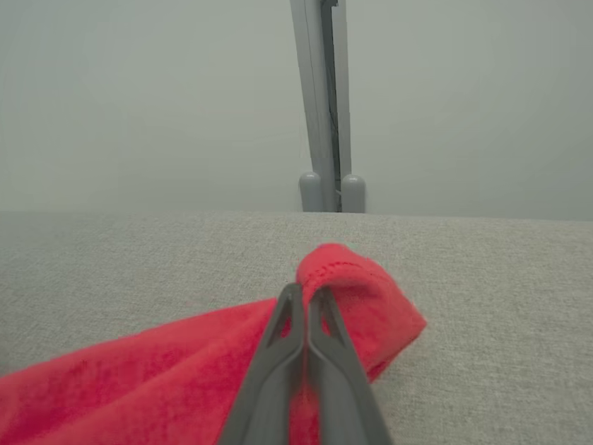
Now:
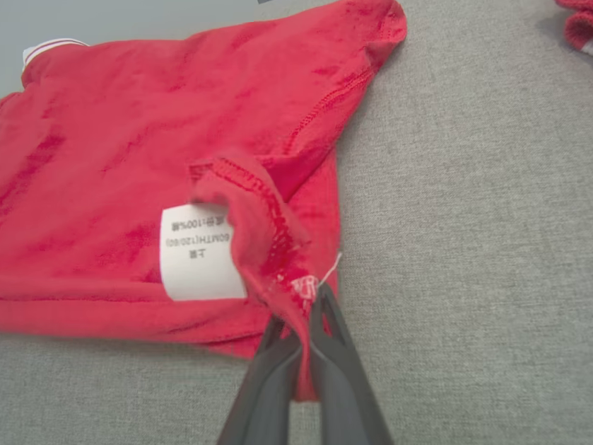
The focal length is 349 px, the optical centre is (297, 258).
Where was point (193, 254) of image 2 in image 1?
out of view
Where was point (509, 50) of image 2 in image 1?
out of view
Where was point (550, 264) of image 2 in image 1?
out of view
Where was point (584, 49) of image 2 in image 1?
out of view
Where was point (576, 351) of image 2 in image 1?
out of view
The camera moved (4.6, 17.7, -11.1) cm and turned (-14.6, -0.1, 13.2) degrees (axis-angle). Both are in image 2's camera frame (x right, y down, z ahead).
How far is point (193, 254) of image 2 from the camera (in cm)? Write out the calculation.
Same point in image 1: out of view, so can't triangulate
Depth by eye ≈ 10.6 cm
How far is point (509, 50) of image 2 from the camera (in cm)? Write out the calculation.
Same point in image 1: out of view, so can't triangulate
Depth by eye ≈ 20.6 cm
